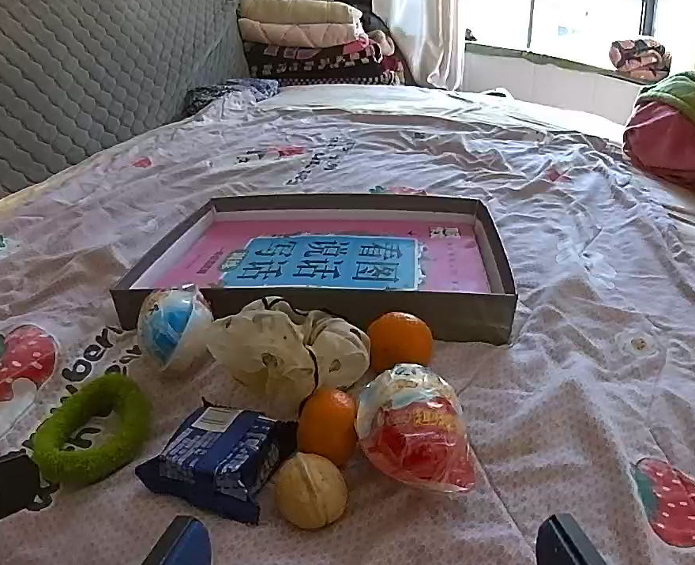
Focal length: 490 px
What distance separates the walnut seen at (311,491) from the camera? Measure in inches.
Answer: Approximately 7.7 in.
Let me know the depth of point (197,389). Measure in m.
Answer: Approximately 0.283 m.
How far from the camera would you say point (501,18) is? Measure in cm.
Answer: Approximately 303.6 cm.
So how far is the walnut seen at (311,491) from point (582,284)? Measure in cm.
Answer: Approximately 31.3 cm.
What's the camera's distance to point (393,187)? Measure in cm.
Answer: Approximately 64.4 cm.
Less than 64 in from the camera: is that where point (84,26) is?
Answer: Yes.
